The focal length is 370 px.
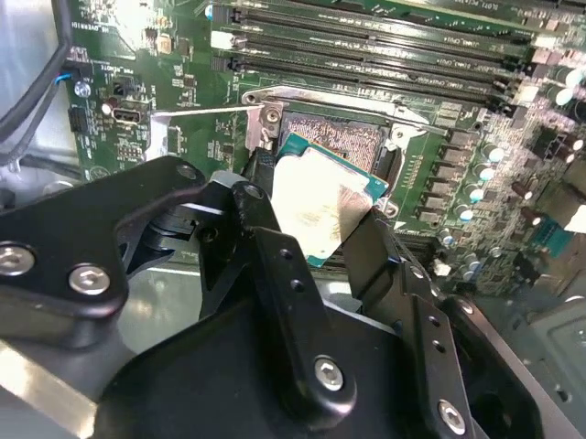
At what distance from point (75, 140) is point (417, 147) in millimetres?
194

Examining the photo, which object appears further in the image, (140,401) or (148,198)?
(148,198)

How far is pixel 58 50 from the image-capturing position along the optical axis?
16.0 centimetres

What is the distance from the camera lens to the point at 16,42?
0.188 metres

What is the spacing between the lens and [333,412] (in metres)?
0.057

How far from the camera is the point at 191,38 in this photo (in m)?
0.176

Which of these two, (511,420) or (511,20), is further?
(511,20)

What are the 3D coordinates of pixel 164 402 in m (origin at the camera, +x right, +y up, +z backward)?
(-0.019, -0.027, -0.053)

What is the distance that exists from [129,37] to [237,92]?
0.188ft

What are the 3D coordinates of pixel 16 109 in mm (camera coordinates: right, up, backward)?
(-114, 45, -149)

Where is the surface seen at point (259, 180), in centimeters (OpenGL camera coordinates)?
(-1.1, 1.3, -12.3)

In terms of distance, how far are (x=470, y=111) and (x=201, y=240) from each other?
0.539ft

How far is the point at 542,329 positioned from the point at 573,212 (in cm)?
7.1

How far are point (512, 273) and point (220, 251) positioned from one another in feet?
0.780

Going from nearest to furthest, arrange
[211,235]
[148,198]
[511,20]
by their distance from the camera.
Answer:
[148,198]
[211,235]
[511,20]

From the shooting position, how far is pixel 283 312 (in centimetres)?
6.9

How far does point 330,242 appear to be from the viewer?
15.5 cm

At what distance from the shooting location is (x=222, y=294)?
95 millimetres

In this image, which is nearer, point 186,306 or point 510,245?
point 186,306

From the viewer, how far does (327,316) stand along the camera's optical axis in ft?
0.241

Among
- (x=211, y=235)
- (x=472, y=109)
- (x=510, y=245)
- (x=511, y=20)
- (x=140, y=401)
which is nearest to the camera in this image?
(x=140, y=401)

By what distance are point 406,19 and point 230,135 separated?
0.344 feet

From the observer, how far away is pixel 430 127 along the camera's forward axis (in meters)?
0.200
